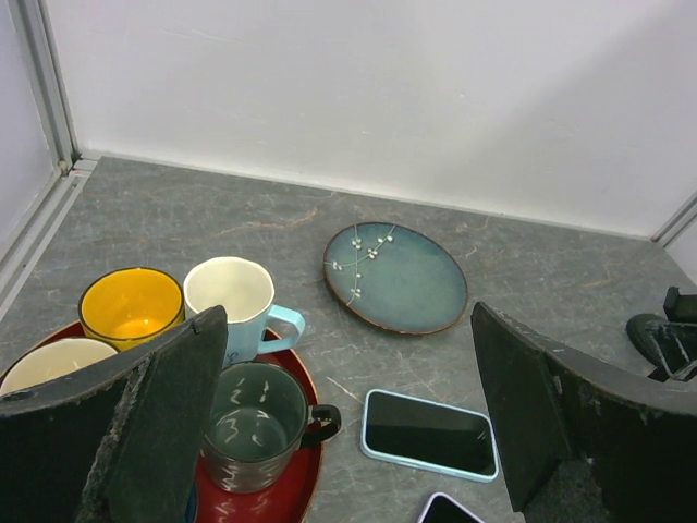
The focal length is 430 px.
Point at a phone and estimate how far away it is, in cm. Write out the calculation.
Pixel: (407, 430)
Edges: (424, 468), (439, 403)
Size in the image = √((439 − 424)² + (468 − 403)²) = 67 px
Real size ≈ 7.5 cm
Distance from the camera = focal length × real size / size in the image = 430 × 7.5 / 67 = 48.1 cm
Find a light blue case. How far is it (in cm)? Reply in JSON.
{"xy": [407, 462], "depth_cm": 43.4}
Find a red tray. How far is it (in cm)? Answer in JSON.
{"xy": [284, 501], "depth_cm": 38.2}
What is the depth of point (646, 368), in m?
0.631
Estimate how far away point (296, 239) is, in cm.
64.0
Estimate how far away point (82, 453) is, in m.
0.071
